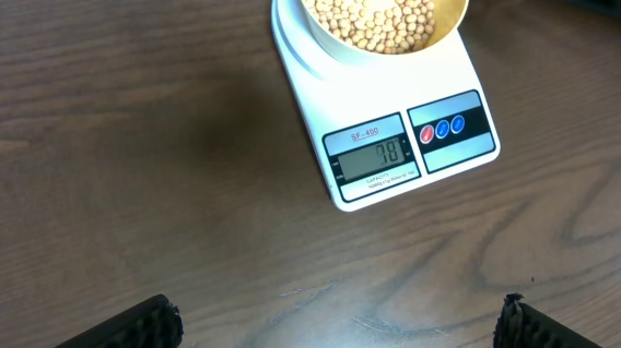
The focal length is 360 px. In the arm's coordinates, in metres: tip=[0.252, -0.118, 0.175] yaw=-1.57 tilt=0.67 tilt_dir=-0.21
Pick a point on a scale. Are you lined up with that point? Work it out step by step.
Scale: at (406, 147)
Where the gripper would land if lowered straight down: (303, 286)
Error right in the picture: about 0.077 m
Error up in the picture: about 0.108 m
Picture right, in the arm's axes = (cos(yaw), sin(yaw)) = (cos(-1.57), sin(-1.57)) = (0.001, -1.000)
Picture up, in the arm's axes = (-sin(yaw), cos(yaw)) = (1.000, 0.001)
Move = error right * picture right + error up * picture up = 0.077 * (0.001, -1.000) + 0.108 * (1.000, 0.001) = (0.108, -0.077) m
Goal = tip + move = (0.252, -0.118) + (0.108, -0.077) = (0.360, -0.195) m
Distance to move = sqrt(0.108^2 + (-0.077)^2) = 0.133 m
Lined up (within 0.02 m)? 0.133 >= 0.02, so no
